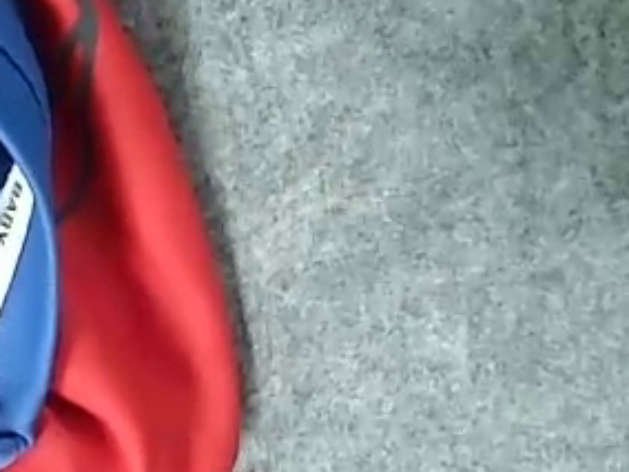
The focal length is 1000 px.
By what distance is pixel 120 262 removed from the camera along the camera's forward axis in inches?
8.17

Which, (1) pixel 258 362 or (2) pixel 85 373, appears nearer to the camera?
(2) pixel 85 373

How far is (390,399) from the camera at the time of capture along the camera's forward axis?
0.719 feet

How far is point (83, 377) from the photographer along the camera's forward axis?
0.189m

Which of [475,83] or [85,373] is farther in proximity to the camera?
[475,83]

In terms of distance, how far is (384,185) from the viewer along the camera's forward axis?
0.706ft

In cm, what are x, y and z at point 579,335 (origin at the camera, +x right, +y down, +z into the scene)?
(5.7, 2.1, 21.3)

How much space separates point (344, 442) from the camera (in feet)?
0.727

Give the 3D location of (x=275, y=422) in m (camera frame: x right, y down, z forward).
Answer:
(-0.009, 0.042, 0.223)

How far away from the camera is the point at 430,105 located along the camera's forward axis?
0.697 feet

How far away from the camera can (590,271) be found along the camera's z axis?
0.211 m

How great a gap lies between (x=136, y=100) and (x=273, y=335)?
0.194 ft

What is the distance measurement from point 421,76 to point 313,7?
0.027m

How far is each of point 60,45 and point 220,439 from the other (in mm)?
85

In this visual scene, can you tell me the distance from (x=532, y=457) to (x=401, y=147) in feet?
0.241

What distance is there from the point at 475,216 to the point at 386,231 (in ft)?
0.063

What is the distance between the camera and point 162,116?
0.206 metres

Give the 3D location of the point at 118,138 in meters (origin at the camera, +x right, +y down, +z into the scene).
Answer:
(-0.039, -0.019, 0.200)

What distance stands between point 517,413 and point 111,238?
0.310 ft

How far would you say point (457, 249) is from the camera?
0.703 ft
